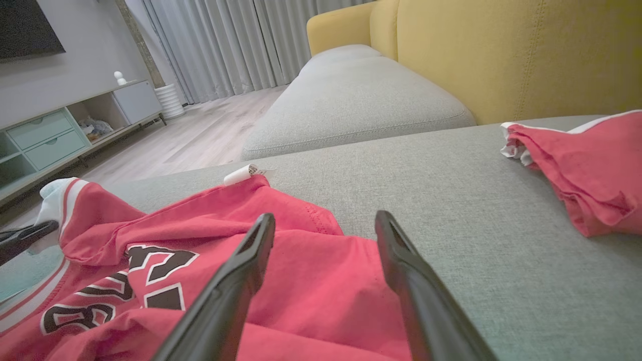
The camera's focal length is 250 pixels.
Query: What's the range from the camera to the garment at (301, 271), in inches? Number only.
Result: 6.4
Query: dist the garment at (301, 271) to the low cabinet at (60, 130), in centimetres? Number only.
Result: 259.6
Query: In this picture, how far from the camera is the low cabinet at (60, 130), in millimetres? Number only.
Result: 1783
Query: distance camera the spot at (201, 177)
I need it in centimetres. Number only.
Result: 39.3
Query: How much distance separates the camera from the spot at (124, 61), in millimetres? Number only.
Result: 2653
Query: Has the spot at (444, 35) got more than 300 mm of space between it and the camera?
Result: yep
